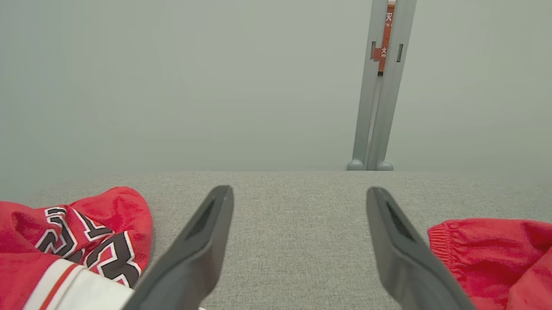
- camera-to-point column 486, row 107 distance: 70.5 cm.
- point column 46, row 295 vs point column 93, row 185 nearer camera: Point column 46, row 295.
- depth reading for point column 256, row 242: 31.0 cm.
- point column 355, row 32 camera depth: 65.3 cm.
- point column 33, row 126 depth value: 72.5 cm.
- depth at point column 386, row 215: 9.0 cm.
